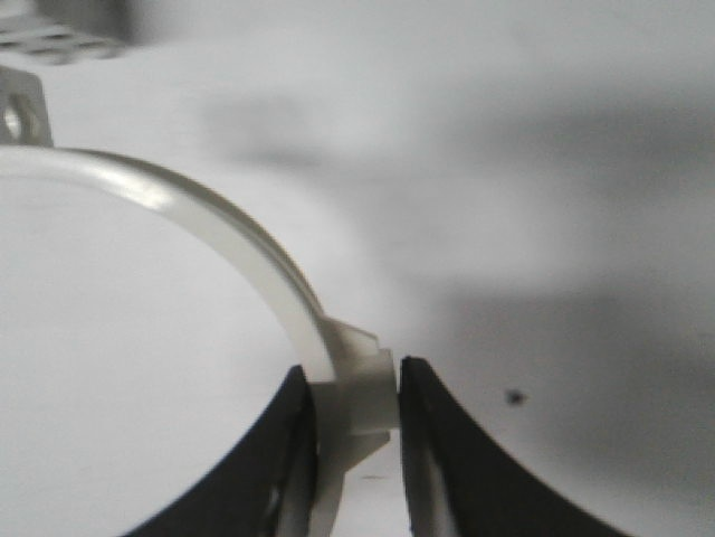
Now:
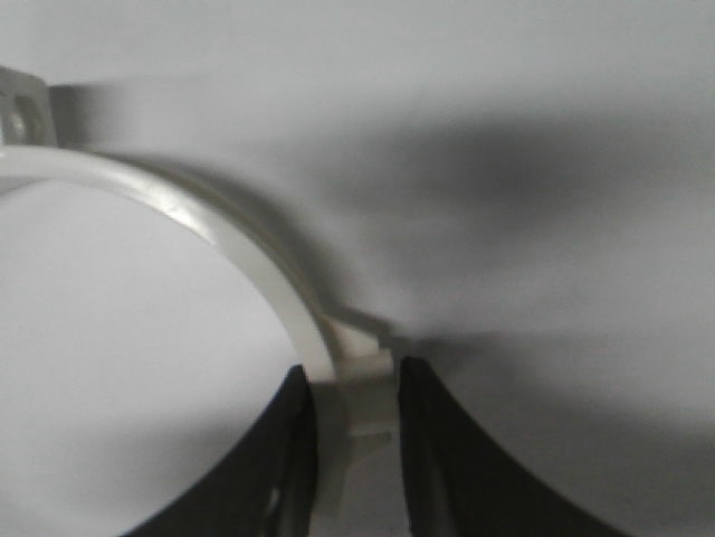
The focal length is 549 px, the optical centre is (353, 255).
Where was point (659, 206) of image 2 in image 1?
out of view
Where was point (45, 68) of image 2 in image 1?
out of view
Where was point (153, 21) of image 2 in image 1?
out of view
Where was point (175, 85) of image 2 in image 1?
out of view
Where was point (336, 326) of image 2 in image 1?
moved
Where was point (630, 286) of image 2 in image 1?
out of view
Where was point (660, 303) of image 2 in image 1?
out of view
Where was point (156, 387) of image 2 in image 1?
out of view
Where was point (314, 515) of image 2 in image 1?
on the gripper
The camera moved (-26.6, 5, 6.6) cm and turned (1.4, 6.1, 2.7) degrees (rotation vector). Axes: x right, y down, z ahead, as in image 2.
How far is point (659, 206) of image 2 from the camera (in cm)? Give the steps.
Match in image 1: out of view, so can't triangulate
Depth ≈ 12.1 cm
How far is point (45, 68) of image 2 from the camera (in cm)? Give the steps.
Match in image 1: out of view, so can't triangulate
Depth ≈ 12.2 cm
